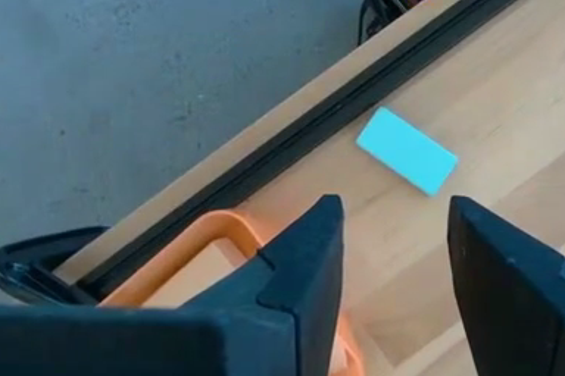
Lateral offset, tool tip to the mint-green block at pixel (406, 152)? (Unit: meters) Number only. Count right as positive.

0.024

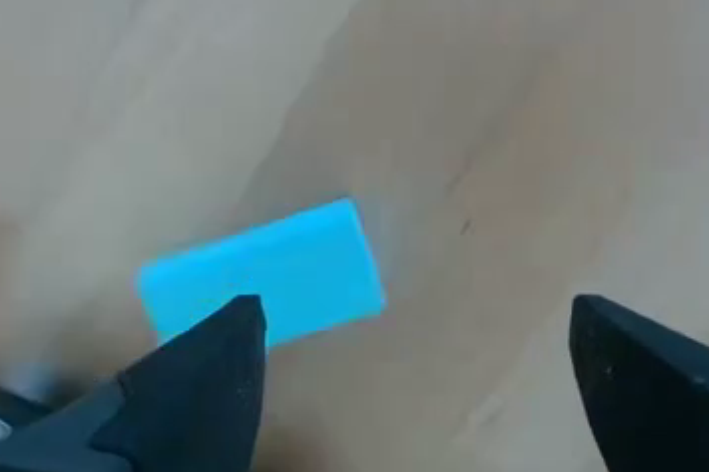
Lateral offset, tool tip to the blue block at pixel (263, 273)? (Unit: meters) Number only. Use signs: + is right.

-0.035

